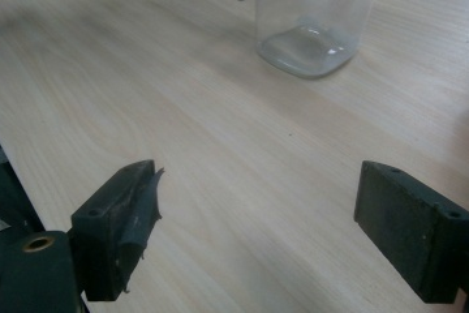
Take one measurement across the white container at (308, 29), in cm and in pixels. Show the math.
True span ≈ 8.8 cm
Edges: (257, 39), (358, 39)
Apparent span = 358 - 257 = 101 px
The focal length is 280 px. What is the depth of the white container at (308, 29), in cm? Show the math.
Distance = focal length * true span / apparent span = 280 * 8.8 / 101 = 24.4 cm
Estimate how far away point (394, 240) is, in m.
0.082
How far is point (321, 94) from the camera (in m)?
0.207
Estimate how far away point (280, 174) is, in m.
0.170
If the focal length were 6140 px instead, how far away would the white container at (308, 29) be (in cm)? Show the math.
Distance = focal length * true span / apparent span = 6140 * 8.8 / 101 = 535.0 cm
